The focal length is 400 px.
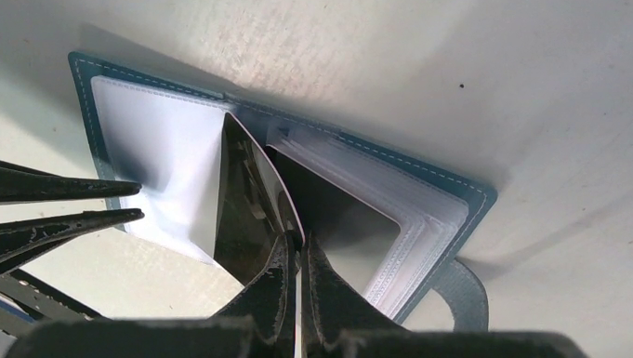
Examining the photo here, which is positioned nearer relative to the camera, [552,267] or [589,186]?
[589,186]

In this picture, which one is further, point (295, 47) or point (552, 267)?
point (552, 267)

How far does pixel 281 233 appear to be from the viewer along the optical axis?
0.14 meters

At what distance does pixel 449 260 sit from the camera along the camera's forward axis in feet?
0.54

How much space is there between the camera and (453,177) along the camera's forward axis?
13.9cm

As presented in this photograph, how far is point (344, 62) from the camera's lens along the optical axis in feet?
0.42

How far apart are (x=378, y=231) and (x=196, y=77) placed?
0.08 m

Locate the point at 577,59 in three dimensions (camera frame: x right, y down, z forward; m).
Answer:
(0.070, -0.032, 0.110)

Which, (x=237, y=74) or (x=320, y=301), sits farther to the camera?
(x=237, y=74)

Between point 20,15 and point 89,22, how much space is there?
0.099 ft

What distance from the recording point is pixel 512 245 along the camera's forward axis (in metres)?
0.15

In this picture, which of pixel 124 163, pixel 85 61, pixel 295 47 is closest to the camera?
pixel 295 47

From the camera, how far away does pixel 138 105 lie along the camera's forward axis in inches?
5.89

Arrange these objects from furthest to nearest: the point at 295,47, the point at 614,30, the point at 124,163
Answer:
the point at 124,163, the point at 295,47, the point at 614,30

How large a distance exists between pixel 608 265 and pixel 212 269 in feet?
0.58

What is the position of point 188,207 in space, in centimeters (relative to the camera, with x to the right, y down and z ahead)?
(-5.9, 1.3, 18.1)

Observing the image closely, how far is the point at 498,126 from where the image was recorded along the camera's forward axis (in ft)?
0.42

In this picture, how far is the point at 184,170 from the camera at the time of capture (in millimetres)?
166

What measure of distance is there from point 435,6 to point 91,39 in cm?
11.9

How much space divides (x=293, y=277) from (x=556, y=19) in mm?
94

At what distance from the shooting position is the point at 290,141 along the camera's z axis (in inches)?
5.36

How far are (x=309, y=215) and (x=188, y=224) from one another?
7.6cm

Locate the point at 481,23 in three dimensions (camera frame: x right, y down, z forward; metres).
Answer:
(0.045, -0.042, 0.111)
